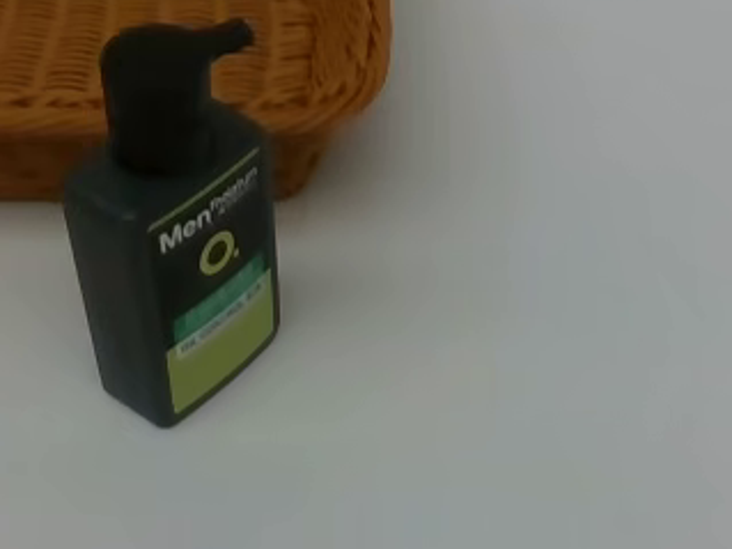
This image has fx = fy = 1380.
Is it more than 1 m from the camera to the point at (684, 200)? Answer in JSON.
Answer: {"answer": false}
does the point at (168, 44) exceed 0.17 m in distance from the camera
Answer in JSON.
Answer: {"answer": true}
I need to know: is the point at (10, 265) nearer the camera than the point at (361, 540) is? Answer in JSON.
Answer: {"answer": false}
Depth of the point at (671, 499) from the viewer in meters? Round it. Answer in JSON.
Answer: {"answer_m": 0.47}
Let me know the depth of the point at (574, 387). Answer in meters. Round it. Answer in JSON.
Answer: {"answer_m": 0.50}
